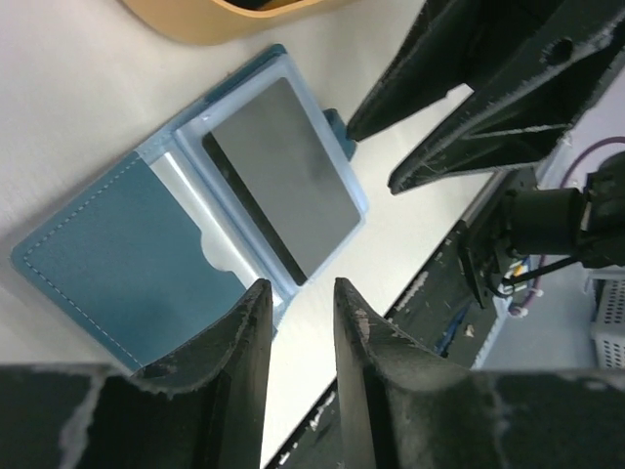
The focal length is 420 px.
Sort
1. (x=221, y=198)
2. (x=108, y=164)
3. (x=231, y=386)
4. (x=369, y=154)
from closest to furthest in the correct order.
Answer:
(x=231, y=386) → (x=108, y=164) → (x=221, y=198) → (x=369, y=154)

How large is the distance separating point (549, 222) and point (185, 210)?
0.330 metres

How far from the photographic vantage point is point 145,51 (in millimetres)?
166

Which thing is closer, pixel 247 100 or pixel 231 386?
pixel 231 386

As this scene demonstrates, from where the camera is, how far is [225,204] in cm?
18.1

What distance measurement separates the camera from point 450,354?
1.097ft

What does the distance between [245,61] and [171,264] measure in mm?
105

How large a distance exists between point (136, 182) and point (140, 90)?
0.038 m

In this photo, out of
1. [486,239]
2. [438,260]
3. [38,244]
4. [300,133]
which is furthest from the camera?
[486,239]

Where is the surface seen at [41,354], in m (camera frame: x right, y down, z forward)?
(-0.091, 0.040, 0.139)

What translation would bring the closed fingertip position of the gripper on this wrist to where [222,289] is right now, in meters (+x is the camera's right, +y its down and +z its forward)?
(-0.035, 0.004, 0.030)

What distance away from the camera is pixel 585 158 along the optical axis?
0.637m

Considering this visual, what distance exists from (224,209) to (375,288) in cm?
12.9

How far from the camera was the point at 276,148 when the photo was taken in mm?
192

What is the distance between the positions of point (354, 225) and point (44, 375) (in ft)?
0.659

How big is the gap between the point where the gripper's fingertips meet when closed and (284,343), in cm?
7.8

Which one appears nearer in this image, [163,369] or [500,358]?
[163,369]

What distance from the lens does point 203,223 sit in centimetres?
18.0

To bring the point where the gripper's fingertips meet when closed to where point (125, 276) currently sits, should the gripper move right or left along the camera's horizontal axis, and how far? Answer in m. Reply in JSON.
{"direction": "left", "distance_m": 0.062}

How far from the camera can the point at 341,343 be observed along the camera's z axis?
0.108m

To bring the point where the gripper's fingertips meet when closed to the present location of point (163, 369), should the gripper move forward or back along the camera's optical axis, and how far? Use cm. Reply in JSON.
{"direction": "back", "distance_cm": 7.6}

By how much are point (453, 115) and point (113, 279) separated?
0.471 feet

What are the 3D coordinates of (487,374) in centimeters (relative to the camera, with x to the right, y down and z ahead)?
(1.4, 1.1, 3.3)

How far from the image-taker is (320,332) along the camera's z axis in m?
0.236

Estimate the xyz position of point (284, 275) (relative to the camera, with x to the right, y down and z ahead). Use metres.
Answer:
(-0.013, 0.019, 0.201)

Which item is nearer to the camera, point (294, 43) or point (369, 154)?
point (294, 43)

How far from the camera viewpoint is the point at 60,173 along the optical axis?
143 millimetres
